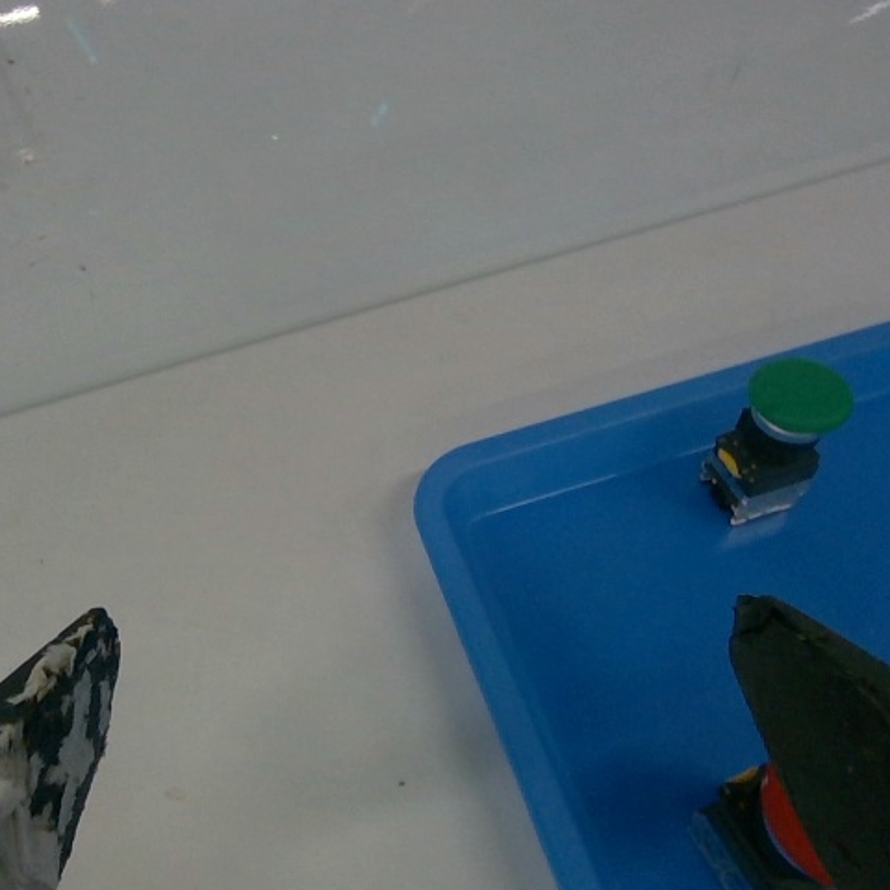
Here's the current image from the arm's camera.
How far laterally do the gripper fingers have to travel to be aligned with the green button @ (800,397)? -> right: 16.2cm
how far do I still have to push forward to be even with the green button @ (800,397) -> 19.2cm
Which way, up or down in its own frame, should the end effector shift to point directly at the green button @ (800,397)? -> down
